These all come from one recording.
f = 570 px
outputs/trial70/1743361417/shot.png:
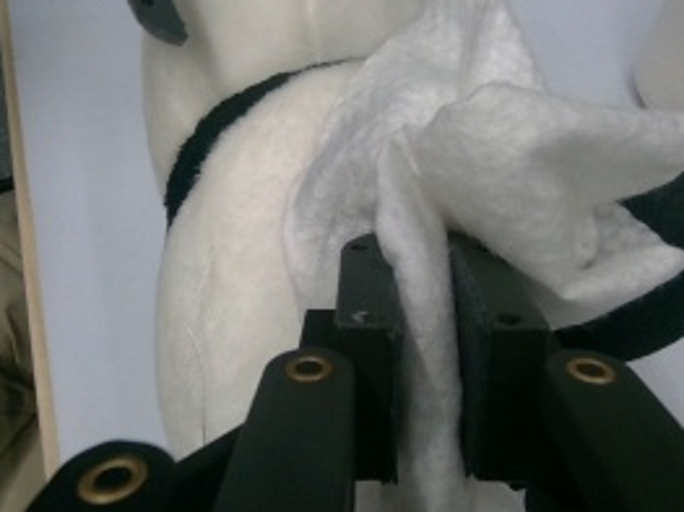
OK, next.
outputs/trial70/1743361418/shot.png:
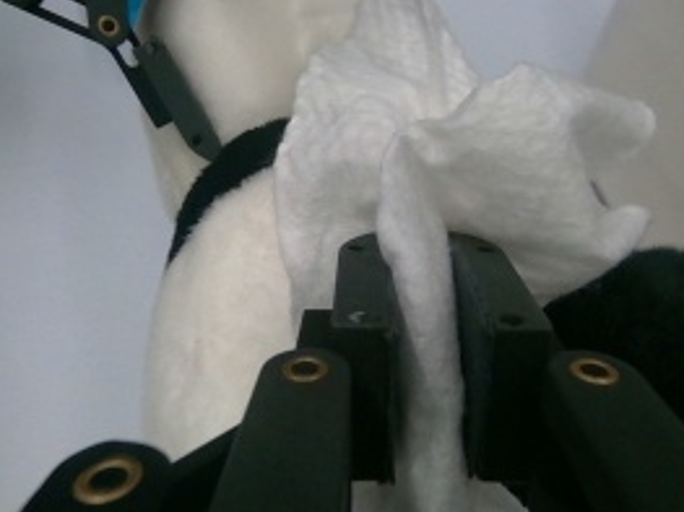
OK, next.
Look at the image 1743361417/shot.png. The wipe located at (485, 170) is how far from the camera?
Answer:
Estimated at 87 mm.
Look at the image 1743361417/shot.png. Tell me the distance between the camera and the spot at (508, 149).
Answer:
84 mm from the camera.
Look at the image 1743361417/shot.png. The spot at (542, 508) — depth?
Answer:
72 mm, roughly.
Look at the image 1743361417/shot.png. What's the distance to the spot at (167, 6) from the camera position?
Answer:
Its depth is about 138 mm.
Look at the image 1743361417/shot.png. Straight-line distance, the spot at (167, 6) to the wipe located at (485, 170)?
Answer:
My estimate is 96 mm.
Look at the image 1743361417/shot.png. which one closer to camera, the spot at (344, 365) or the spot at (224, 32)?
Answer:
The spot at (344, 365) is in front.
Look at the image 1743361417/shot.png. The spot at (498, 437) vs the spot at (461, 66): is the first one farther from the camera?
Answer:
No.
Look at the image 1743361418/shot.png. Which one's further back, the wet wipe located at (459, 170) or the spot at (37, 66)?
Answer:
The spot at (37, 66) is more distant.
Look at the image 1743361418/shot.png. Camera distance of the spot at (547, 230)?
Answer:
I'd estimate 92 mm.
